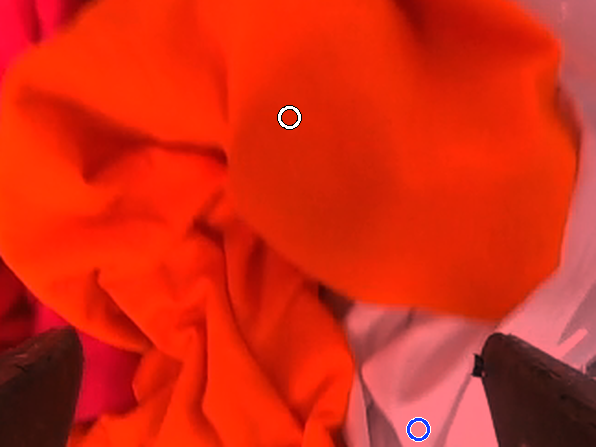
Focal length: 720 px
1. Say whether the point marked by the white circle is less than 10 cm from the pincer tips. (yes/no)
yes
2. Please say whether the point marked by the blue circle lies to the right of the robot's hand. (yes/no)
yes
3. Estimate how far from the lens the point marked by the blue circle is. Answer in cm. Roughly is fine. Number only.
18
